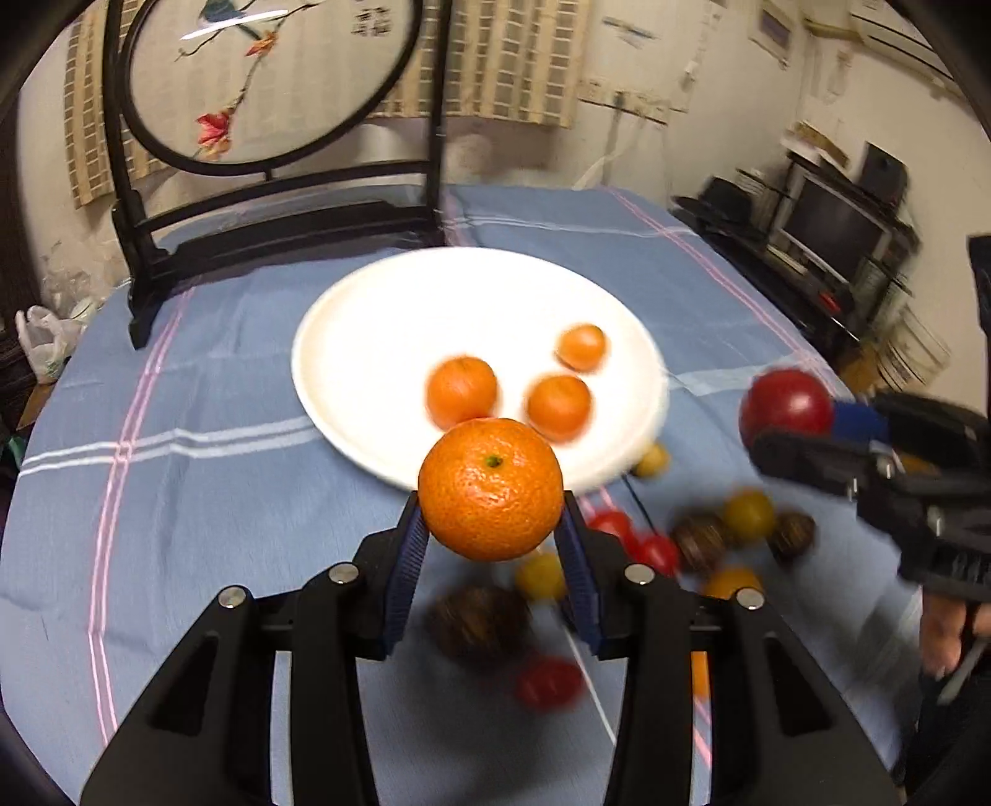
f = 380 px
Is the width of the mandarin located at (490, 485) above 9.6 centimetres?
No
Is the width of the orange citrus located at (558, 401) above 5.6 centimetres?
No
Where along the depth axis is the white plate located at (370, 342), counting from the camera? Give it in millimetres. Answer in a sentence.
Seen from the camera, the white plate located at (370, 342) lies at a depth of 275 millimetres.
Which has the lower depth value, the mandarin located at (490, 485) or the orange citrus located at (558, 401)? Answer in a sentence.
Of the mandarin located at (490, 485) and the orange citrus located at (558, 401), the shallower in depth is the mandarin.
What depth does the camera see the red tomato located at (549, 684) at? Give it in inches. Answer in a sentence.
Looking through the camera, the red tomato located at (549, 684) is about 5.1 inches away.
